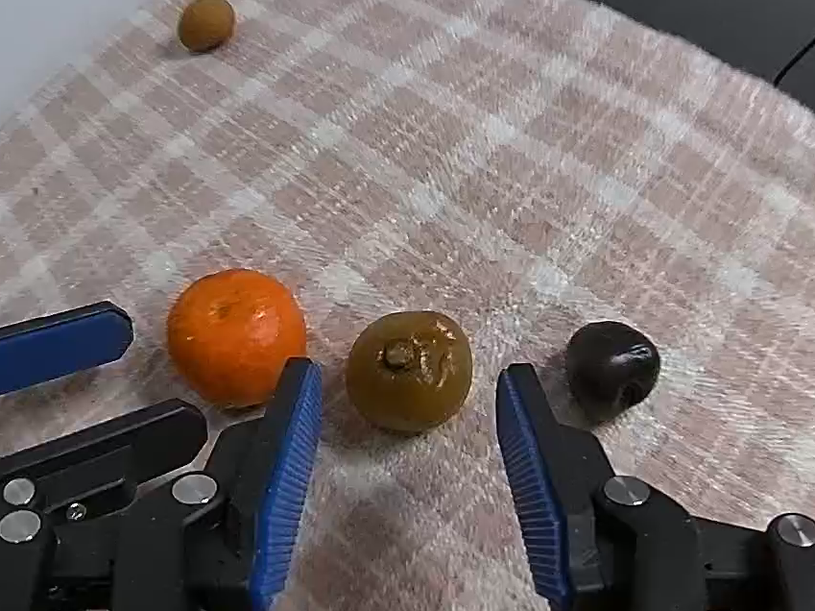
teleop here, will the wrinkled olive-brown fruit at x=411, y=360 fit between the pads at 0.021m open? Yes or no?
No.
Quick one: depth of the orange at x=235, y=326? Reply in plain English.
The distance from the camera to the orange at x=235, y=326 comes out to 0.145m.
